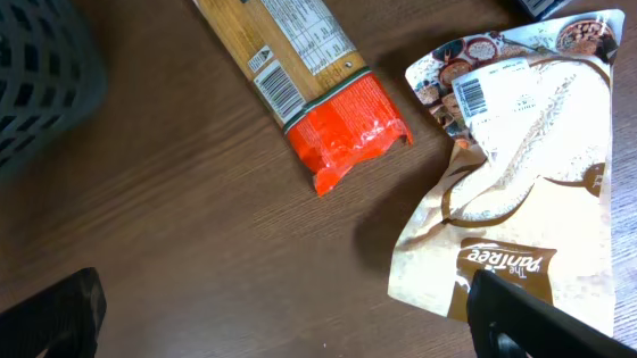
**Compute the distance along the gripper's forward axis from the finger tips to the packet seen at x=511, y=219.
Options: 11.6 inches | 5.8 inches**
5.8 inches

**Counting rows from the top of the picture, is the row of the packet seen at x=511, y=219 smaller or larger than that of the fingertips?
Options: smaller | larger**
smaller

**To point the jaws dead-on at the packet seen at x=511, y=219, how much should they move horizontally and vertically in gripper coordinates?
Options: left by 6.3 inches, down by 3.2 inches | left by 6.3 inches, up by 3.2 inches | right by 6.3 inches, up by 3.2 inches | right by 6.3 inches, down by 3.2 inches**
right by 6.3 inches, down by 3.2 inches

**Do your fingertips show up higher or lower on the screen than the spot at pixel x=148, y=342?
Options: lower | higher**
higher

